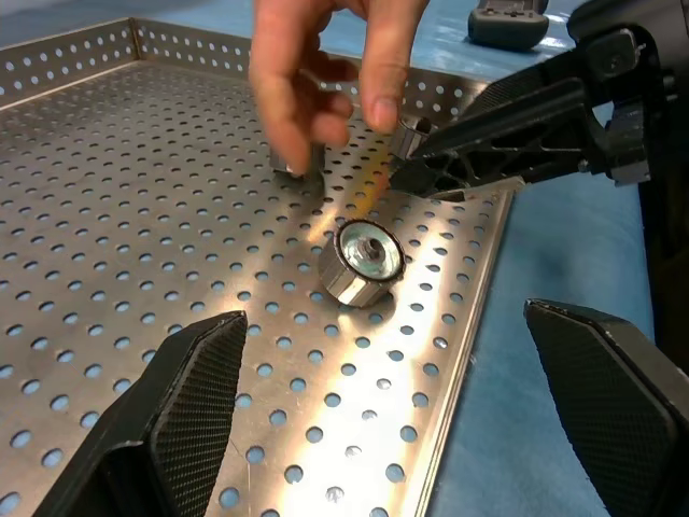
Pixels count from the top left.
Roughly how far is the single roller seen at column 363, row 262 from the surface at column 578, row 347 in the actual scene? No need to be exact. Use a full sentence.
The direct distance between the single roller seen at column 363, row 262 and the surface at column 578, row 347 works out to 11 centimeters.

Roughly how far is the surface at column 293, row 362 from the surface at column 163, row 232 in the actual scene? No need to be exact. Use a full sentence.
The direct distance between the surface at column 293, row 362 and the surface at column 163, row 232 works out to 11 centimeters.

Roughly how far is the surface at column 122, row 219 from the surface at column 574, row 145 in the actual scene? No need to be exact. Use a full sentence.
The direct distance between the surface at column 122, row 219 and the surface at column 574, row 145 works out to 22 centimeters.

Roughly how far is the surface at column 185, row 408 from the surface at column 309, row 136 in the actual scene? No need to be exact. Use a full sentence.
The direct distance between the surface at column 185, row 408 and the surface at column 309, row 136 works out to 17 centimeters.

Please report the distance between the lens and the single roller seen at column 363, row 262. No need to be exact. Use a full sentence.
The estimated depth of the single roller seen at column 363, row 262 from the camera is 18 centimeters.

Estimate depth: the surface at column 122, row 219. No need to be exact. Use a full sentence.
In this image, the depth of the surface at column 122, row 219 is roughly 23 centimeters.

